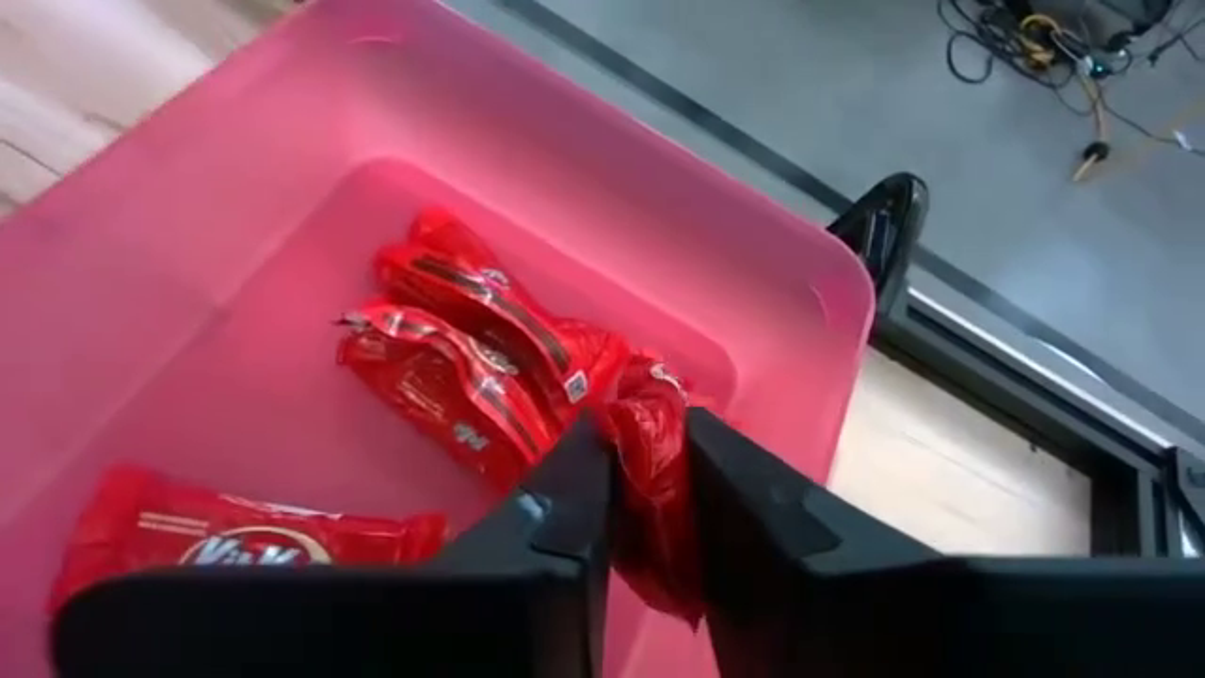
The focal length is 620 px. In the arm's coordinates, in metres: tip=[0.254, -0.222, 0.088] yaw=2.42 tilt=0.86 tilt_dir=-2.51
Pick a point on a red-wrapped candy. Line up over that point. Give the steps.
Red-wrapped candy: at (648, 469)
Spot straight below the gripper: (559, 526)
Gap right in the image ≈ -0.009 m (as if seen from straight overhead; perspective puts the point's pixel right of the landing spot)
Gap up in the image ≈ -0.012 m (as if seen from straight overhead; perspective puts the point's pixel above the landing spot)
Image right, in the arm's axes = (cos(yaw), sin(yaw)) = (cos(2.42), sin(2.42)) = (-0.751, 0.661)
Image up, in the arm's axes = (-sin(yaw), cos(yaw)) = (-0.661, -0.751)
Move = gap right * image right + gap up * image up = -0.009 * (-0.751, 0.661) + (-0.012) * (-0.661, -0.751) = (0.015, 0.003) m
Goal = tip + move = (0.254, -0.222) + (0.015, 0.003) = (0.269, -0.219) m
Distance to move = sqrt(0.015^2 + 0.003^2) = 0.015 m
Already lined up (within 0.02 m)? 0.015 < 0.02, so yes
